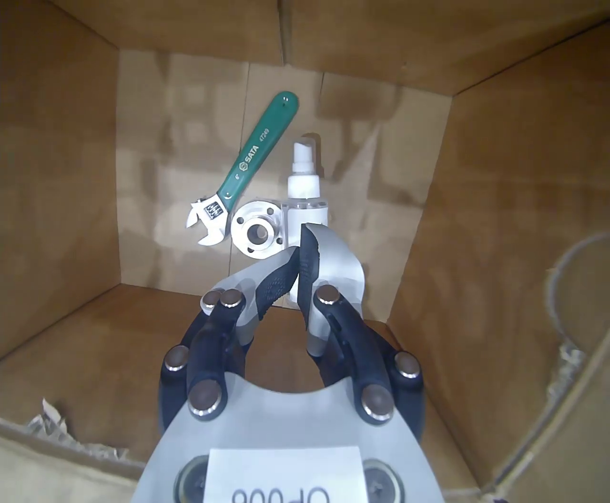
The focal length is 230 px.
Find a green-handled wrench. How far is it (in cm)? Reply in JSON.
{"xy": [248, 157], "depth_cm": 20.0}
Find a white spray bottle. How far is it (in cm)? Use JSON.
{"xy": [306, 189], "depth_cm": 17.9}
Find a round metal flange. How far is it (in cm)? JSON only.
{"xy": [258, 232], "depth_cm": 22.1}
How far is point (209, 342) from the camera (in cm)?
7.2
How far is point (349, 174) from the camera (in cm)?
20.8
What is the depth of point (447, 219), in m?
0.178
